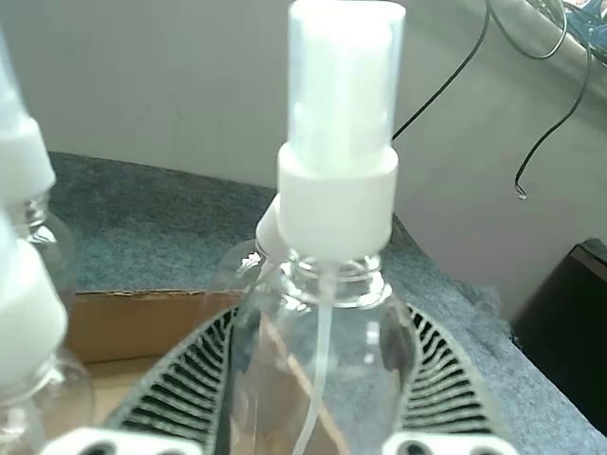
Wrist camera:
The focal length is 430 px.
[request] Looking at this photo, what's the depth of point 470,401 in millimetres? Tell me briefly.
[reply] 85 millimetres, roughly.
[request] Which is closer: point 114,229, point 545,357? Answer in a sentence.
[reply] Point 114,229 sits closer.
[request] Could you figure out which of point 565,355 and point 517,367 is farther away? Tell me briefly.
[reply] Looks like point 565,355.
